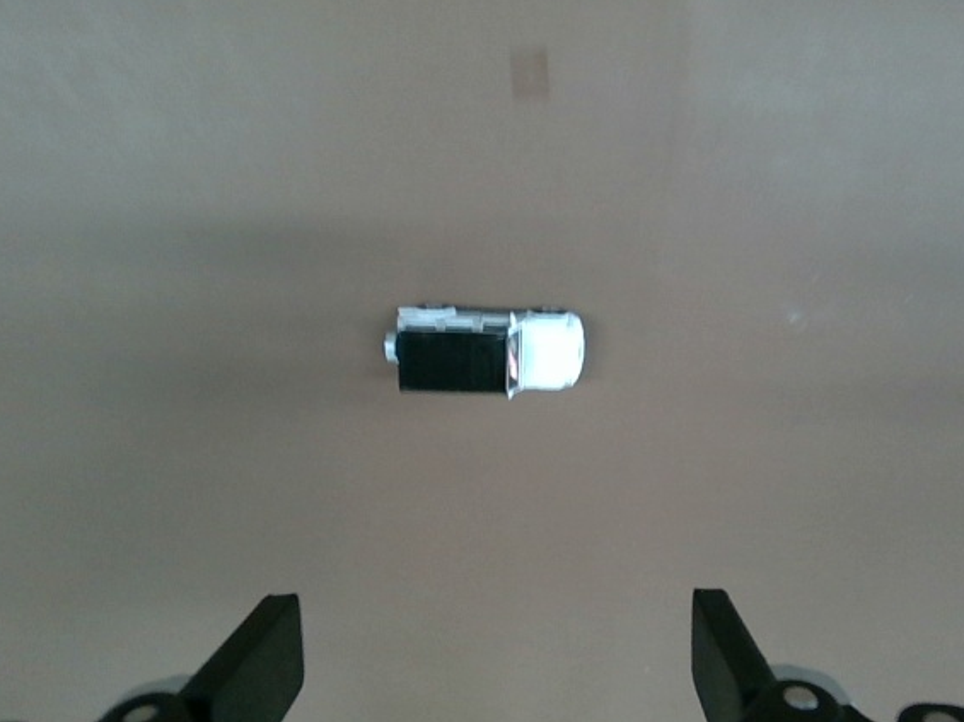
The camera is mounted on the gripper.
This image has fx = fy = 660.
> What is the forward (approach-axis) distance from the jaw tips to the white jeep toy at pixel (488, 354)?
26.5 cm.
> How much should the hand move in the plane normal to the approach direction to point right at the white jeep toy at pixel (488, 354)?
Left: 2.5 cm, up: 3.9 cm.
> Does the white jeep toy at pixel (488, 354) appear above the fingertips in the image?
Yes.
